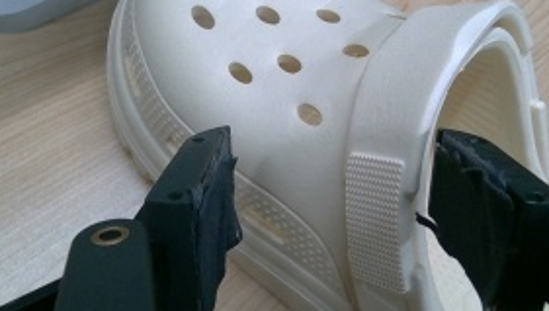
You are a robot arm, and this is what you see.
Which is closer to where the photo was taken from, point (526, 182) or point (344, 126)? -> point (526, 182)
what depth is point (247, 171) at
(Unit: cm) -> approximately 13 cm
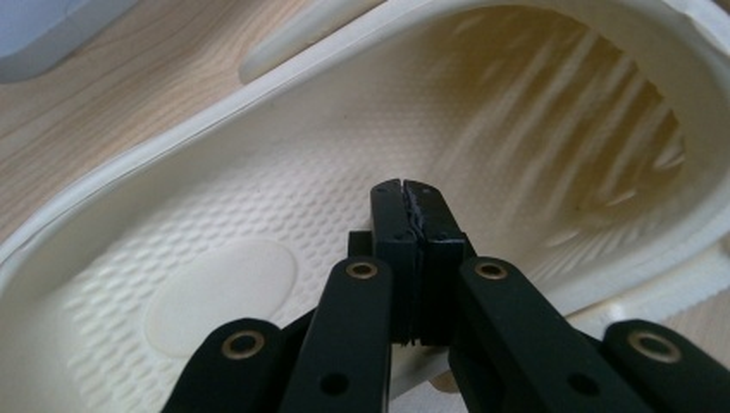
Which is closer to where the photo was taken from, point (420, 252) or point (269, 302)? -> point (420, 252)
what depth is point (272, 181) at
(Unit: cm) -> approximately 12 cm
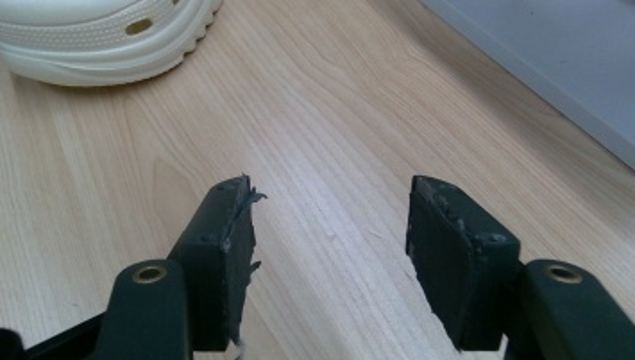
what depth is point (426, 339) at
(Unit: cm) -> approximately 17 cm
